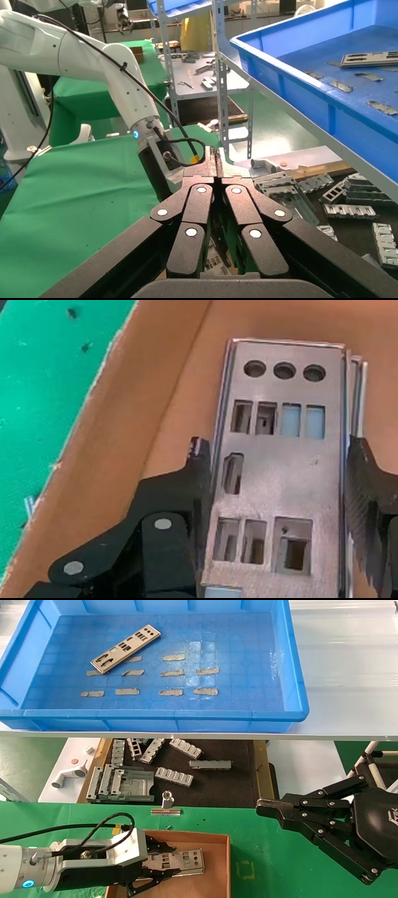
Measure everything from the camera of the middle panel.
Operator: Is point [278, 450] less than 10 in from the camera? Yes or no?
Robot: yes
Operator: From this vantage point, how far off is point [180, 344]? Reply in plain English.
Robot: It's roughly 8.8 in from the lens.
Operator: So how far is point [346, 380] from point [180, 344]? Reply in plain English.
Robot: Somewhere around 2.9 in.
